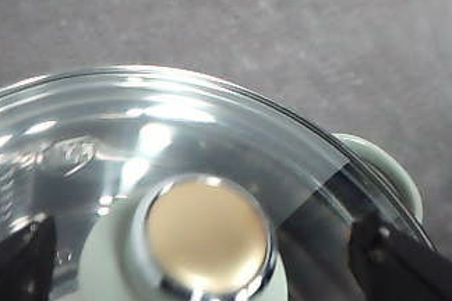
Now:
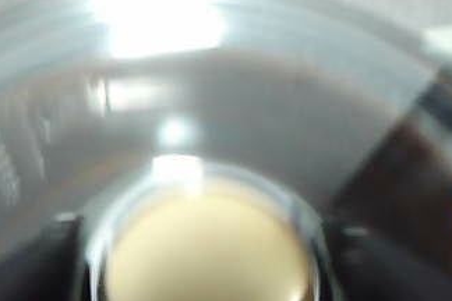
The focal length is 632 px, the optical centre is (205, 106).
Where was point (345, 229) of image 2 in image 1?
on the gripper
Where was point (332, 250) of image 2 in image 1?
on the gripper
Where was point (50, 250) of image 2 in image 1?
on the gripper
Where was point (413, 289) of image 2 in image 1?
on the gripper
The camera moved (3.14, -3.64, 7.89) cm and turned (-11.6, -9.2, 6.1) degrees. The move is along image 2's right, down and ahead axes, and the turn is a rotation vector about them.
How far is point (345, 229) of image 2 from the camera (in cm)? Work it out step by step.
Match in image 1: it moves with the camera, so can't triangulate
Estimated depth ≈ 12.1 cm
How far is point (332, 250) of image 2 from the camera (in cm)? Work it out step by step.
Match in image 1: it moves with the camera, so can't triangulate
Estimated depth ≈ 12.8 cm
